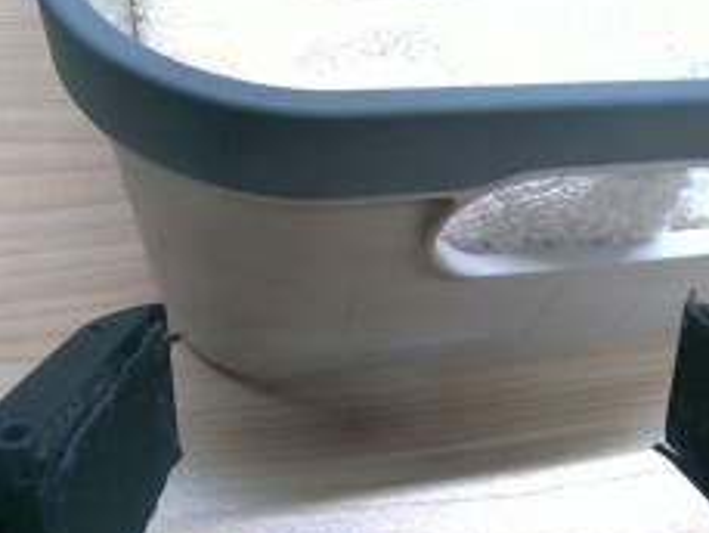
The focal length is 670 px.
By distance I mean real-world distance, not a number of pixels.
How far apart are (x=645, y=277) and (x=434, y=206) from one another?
0.196ft

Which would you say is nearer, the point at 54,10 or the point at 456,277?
the point at 54,10

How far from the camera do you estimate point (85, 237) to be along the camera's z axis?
0.18 m

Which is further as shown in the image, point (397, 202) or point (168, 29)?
point (168, 29)

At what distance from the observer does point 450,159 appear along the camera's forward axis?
9.1cm

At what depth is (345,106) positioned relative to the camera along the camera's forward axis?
0.270 feet

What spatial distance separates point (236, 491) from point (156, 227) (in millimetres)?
62

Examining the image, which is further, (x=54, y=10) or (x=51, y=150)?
(x=51, y=150)

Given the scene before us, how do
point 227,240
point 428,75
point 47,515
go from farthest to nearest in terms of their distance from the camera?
1. point 428,75
2. point 227,240
3. point 47,515

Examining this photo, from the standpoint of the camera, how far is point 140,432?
8.6 cm

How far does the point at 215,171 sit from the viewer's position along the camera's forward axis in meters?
0.09

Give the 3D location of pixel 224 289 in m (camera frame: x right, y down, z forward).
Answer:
(-0.024, 0.004, 0.122)

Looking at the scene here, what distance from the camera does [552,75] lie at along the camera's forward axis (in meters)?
0.13

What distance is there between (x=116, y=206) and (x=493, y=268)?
4.38 inches

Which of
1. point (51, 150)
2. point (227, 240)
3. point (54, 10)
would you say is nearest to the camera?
point (54, 10)

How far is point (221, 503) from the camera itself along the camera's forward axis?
0.464ft

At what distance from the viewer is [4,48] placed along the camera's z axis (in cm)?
21.5

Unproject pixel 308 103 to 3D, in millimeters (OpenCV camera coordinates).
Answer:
(-6, -19, 82)

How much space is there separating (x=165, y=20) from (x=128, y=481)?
111 millimetres

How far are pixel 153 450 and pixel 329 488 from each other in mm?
65

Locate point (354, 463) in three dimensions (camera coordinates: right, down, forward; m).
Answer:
(0.000, 0.045, 0.150)

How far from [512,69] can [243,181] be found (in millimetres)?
68

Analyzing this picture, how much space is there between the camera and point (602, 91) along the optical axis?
0.298 feet
